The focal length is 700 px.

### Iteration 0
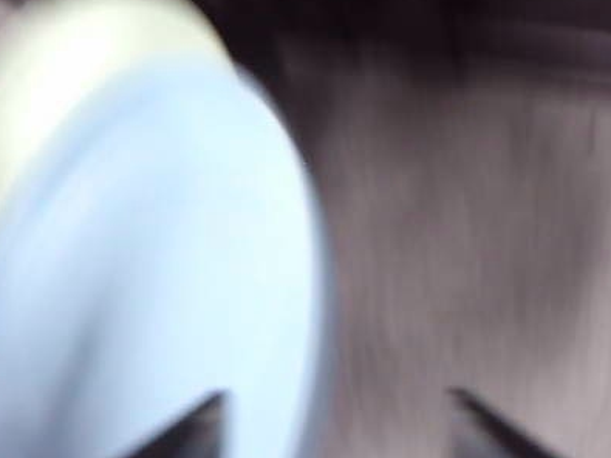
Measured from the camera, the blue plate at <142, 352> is nine inches away.
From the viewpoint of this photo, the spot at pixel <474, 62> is eleven inches away.
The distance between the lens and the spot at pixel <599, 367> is ten inches.
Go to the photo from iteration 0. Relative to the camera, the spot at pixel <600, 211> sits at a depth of ten inches.
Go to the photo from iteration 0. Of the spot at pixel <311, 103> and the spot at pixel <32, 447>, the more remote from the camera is the spot at pixel <311, 103>.

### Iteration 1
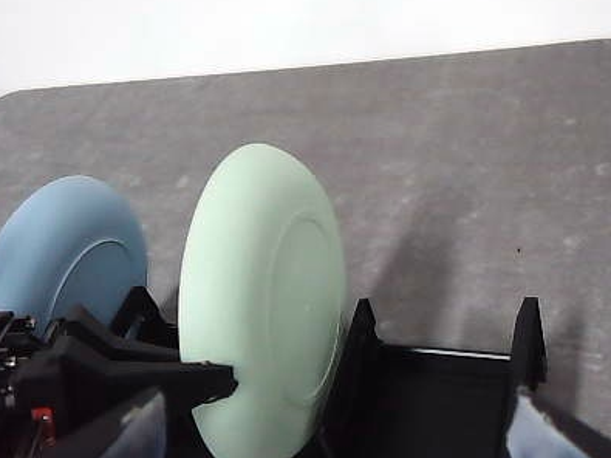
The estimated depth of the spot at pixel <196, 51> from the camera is thirty-six inches.
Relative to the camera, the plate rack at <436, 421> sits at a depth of eighteen inches.
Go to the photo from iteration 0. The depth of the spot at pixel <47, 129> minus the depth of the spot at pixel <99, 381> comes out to three inches.
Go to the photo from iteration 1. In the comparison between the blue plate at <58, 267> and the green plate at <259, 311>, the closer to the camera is the green plate.
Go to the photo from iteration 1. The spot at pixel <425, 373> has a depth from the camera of twenty inches.
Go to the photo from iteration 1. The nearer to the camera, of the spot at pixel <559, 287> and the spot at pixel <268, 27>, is the spot at pixel <559, 287>.
